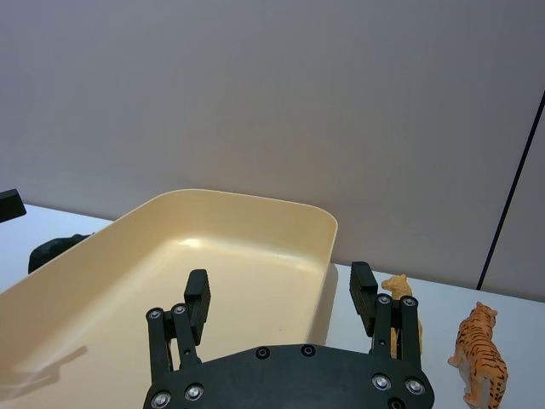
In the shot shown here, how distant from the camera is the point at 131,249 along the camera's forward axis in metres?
0.42

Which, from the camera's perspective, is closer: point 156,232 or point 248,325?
point 248,325

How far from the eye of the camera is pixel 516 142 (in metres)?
0.36

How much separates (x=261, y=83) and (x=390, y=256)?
284mm

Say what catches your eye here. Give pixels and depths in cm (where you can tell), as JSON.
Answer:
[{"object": "tiger", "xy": [484, 353]}, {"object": "yellow animal", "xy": [396, 285], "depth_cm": 33.0}]

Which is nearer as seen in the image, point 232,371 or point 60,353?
point 232,371

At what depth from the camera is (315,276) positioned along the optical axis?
1.423 ft

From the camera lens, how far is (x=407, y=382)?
10.4cm

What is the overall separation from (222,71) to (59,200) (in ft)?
1.27

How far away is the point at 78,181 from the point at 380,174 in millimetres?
481

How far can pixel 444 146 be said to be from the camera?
0.38 metres

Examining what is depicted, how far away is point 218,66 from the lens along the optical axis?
16.48 inches

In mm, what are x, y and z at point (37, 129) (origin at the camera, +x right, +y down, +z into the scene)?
(-383, -120, 535)

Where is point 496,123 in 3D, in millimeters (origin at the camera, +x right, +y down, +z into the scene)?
(240, -88, 358)

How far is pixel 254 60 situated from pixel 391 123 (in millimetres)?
180

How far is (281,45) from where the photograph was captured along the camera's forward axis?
1.275 ft

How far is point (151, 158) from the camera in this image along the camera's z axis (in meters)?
0.50

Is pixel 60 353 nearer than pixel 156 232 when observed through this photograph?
Yes
